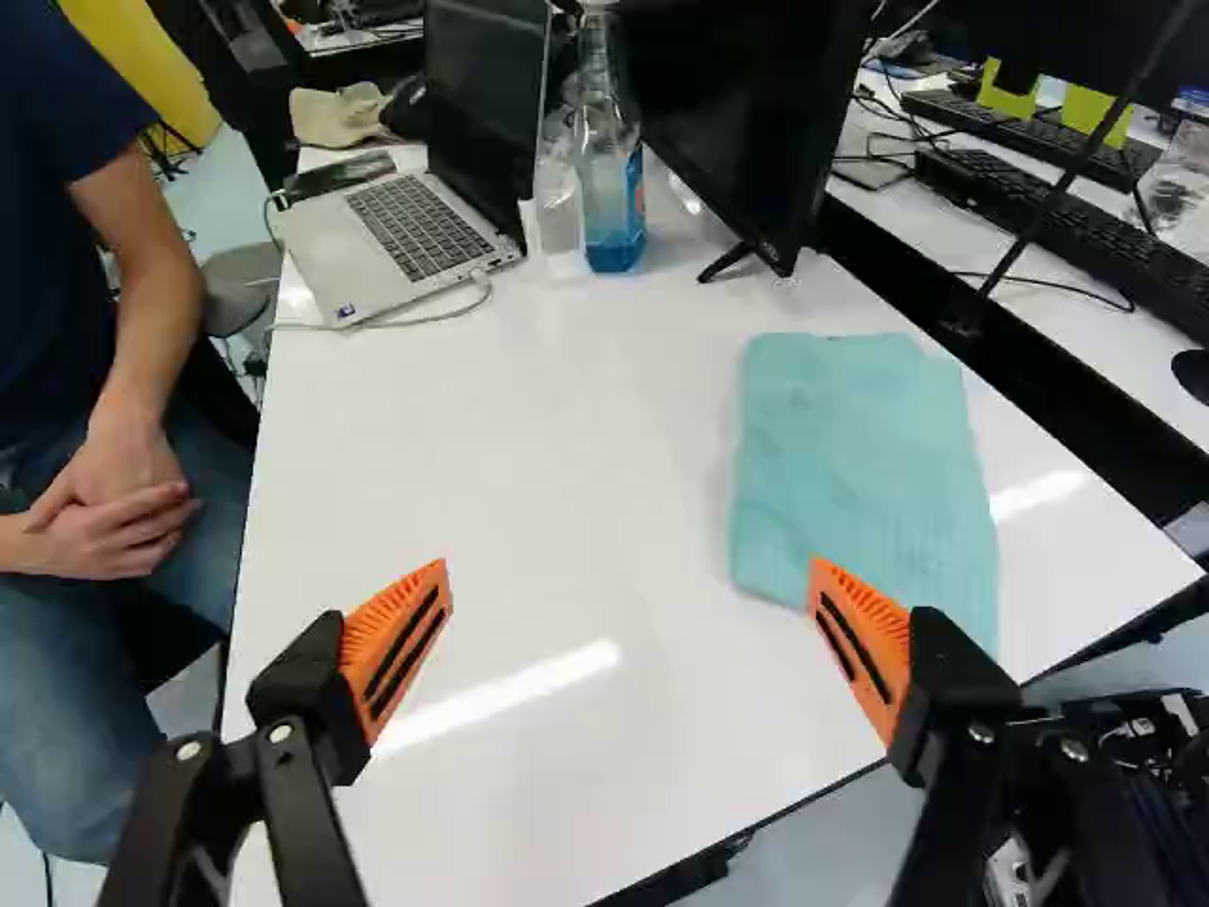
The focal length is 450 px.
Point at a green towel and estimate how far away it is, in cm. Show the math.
Location: (860, 456)
Opposite edges: (730, 488), (987, 494)
Apparent size = √((987 - 730)² + (494 - 488)²) = 257 px
Real size ≈ 17.0 cm
Depth = focal length · real size / apparent size = 450 · 17.0 / 257 = 29.8 cm
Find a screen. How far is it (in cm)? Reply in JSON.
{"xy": [737, 114], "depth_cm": 42.4}
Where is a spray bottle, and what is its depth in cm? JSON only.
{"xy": [609, 154], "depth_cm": 42.8}
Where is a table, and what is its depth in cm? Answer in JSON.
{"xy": [512, 435], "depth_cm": 37.6}
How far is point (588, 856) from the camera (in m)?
0.213
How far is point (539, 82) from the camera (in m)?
0.434
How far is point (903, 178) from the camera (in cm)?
60.6
